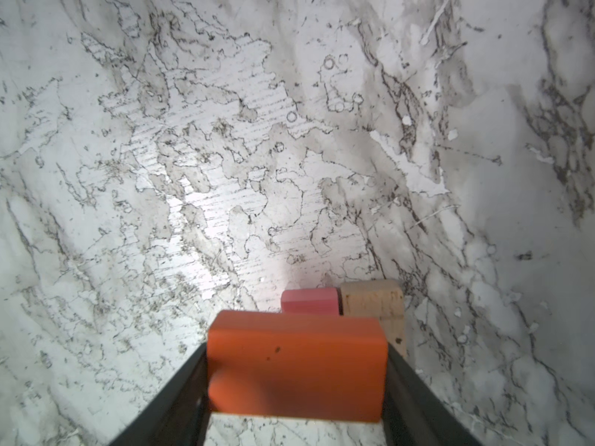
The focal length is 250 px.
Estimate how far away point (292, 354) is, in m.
0.08
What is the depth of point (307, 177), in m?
0.13
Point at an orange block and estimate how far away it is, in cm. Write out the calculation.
Location: (303, 366)
Opposite edges: (207, 360), (385, 371)
Size in the image = √((385 - 207)² + (371 - 360)²) = 178 px
Actual size ≈ 5.9 cm
Depth = focal length · actual size / size in the image = 250 · 5.9 / 178 = 8.3 cm
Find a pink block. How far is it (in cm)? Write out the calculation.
Location: (318, 301)
Opposite edges: (280, 301), (338, 301)
Size in the image = 338 - 280 = 58 px
Actual size ≈ 2.9 cm
Depth = focal length · actual size / size in the image = 250 · 2.9 / 58 = 12.5 cm
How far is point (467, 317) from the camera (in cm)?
13.4
